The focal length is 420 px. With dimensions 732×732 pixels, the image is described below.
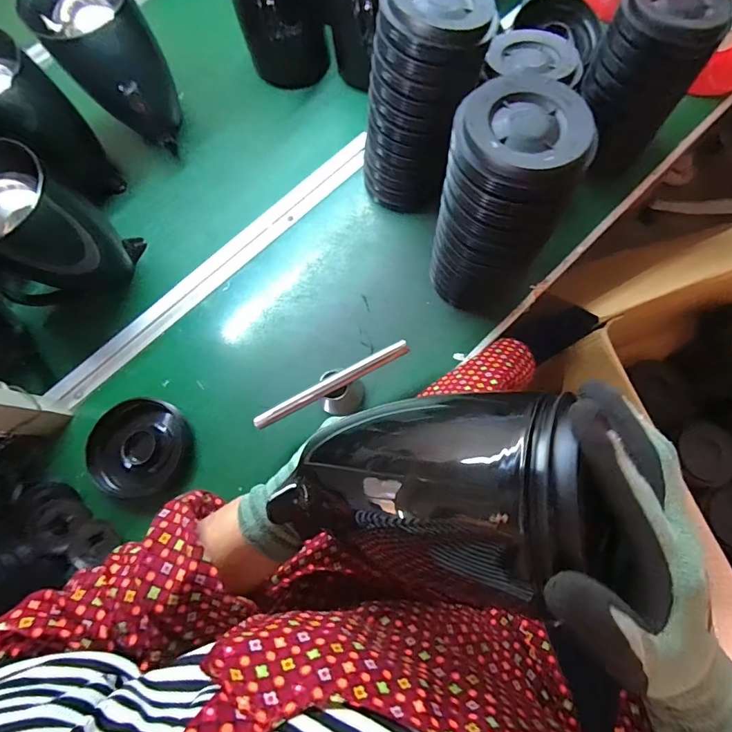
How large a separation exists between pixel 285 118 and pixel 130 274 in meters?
0.359

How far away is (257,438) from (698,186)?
196.8 cm

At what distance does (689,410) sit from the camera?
83.6 cm

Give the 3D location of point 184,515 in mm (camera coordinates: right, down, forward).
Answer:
(-140, 116, 339)

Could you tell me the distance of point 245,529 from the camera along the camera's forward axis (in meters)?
0.329

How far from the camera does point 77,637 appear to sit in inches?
12.17

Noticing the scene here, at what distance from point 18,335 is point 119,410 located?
185 millimetres

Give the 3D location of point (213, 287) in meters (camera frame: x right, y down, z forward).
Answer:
(-0.220, -0.116, 0.624)

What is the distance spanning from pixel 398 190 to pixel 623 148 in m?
0.333

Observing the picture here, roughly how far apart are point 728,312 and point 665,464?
78.4 centimetres

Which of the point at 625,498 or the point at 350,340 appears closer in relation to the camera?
the point at 625,498

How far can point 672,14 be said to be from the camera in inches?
17.32

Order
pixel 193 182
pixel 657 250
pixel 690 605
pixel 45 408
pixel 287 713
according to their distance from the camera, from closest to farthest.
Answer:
1. pixel 690 605
2. pixel 287 713
3. pixel 45 408
4. pixel 193 182
5. pixel 657 250

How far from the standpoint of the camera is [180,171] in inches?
26.79

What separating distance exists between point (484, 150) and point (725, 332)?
746mm

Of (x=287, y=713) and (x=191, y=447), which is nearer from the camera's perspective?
(x=287, y=713)

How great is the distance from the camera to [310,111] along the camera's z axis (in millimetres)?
707

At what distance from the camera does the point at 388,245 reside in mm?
606

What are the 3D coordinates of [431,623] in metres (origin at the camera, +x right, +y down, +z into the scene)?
(0.057, 0.217, 0.352)

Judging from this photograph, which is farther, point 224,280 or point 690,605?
point 224,280

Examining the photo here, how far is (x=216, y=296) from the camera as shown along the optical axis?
0.617m

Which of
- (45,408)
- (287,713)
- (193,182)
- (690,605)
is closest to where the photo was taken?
(690,605)

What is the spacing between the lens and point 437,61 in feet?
1.430
